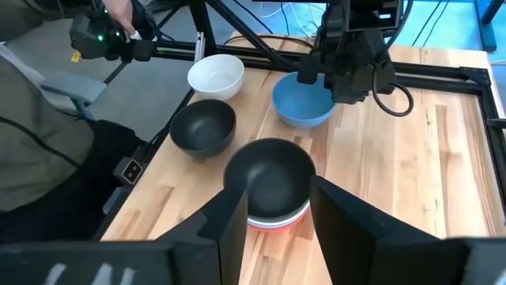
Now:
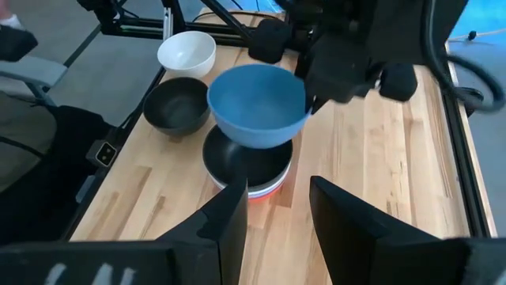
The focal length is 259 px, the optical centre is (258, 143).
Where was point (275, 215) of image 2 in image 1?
[295, 247]
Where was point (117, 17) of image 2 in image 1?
[155, 39]
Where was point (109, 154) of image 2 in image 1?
[135, 172]
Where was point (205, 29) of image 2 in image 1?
[234, 52]
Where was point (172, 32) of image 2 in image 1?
[203, 55]
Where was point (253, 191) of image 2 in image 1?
[274, 221]
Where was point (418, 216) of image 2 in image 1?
hidden
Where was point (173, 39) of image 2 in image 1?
[203, 61]
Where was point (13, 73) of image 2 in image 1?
[60, 89]
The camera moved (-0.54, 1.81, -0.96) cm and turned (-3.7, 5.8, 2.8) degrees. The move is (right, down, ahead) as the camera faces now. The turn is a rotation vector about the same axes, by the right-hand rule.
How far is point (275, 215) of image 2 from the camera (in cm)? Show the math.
Same point in image 1: (295, 247)
Lens distortion: small
Without the rotation = (295, 247) rotated by (3.7, -5.8, -2.8) degrees = (272, 226)
Shift in y = 226 − 215 = 11 px
Pixels from centre = 226 − 143 = 83 px
Depth = (focal length × move down − pixels from centre × move ahead) ÷ shift = (259 × 1.81 − 83 × (-0.96)) ÷ 11 = (468.79 − (-79.68)) ÷ 11 = 548.47 ÷ 11 = 49.9 cm
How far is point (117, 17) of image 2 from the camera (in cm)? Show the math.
Same point in image 1: (155, 39)
Lens distortion: small
Without the rotation = (155, 39) rotated by (3.7, -5.8, -2.8) degrees = (114, 20)
Shift in x = 114 − 117 = -3 px, too small to triangulate
Depth by eye ≈ 82.4 cm
